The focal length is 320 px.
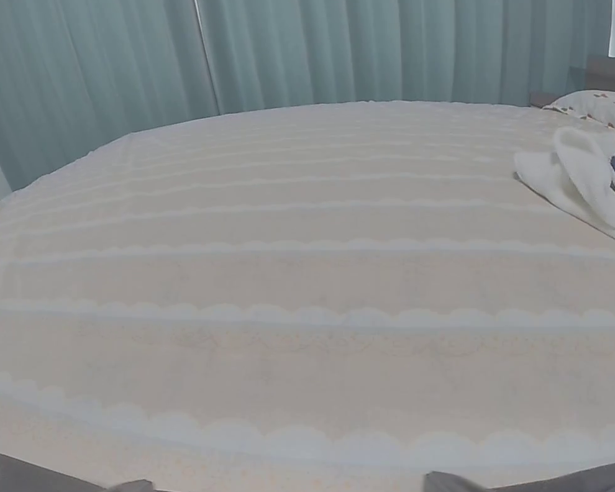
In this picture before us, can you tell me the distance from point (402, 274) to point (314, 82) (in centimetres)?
132.7

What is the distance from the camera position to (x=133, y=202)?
1.272 ft

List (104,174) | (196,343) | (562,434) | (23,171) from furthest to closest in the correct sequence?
(23,171)
(104,174)
(196,343)
(562,434)

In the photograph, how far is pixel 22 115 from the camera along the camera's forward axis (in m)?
1.433

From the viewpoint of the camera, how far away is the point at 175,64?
132.5 centimetres

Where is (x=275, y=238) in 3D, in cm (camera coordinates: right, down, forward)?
(-2.5, -0.6, 25.4)

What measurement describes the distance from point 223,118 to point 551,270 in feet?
3.368

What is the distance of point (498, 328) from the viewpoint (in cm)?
15.3

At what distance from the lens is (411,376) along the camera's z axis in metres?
0.133

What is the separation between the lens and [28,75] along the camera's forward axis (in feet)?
4.295

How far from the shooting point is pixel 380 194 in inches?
12.40

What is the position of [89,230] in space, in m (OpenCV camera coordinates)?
(-0.252, -0.029, 0.333)

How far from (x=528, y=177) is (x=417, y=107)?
61.9cm

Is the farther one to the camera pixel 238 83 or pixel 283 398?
pixel 238 83

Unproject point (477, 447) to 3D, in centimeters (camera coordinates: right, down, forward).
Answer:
(6.8, 7.3, 10.0)

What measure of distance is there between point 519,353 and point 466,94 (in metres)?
1.431

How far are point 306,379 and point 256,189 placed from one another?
262 mm

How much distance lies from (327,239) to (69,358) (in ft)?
0.641

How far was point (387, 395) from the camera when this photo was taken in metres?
0.126

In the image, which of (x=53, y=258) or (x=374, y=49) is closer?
(x=53, y=258)

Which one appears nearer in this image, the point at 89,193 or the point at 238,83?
the point at 89,193

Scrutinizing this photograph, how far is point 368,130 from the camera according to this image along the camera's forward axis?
588 millimetres

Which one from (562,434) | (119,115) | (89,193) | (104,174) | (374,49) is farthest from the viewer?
(119,115)
